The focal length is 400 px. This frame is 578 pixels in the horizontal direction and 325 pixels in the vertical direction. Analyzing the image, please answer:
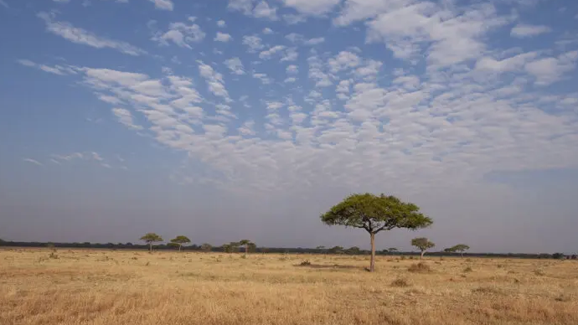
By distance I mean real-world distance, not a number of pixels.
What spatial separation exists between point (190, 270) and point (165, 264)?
11726 mm

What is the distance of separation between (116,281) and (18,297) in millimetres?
8616

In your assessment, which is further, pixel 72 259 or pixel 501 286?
pixel 72 259

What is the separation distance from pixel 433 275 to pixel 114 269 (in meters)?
25.1

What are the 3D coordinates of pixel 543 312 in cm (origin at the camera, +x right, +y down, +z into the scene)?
(813, 480, 1259)

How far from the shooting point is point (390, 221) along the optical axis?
3753 centimetres

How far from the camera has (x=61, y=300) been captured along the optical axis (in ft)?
47.5

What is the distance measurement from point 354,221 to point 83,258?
3477cm

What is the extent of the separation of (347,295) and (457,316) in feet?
21.3

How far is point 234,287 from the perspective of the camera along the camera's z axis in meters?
19.0

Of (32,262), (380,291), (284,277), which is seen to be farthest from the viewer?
(32,262)

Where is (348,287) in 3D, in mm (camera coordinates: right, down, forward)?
(3049, 6479, 20534)

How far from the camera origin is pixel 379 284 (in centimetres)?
2312

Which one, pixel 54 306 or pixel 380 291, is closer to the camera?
pixel 54 306

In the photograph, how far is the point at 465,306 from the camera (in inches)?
557

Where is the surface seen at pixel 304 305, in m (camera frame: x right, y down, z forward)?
(0.56, 5.13, 14.31)

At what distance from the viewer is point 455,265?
52.8 m

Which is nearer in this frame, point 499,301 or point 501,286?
point 499,301

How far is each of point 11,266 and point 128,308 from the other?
952 inches

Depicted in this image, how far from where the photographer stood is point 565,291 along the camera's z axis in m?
19.5

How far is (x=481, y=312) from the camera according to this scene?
12.9 m

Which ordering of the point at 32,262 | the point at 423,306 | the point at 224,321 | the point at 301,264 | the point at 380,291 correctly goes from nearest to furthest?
the point at 224,321, the point at 423,306, the point at 380,291, the point at 32,262, the point at 301,264

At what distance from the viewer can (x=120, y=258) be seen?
2228 inches
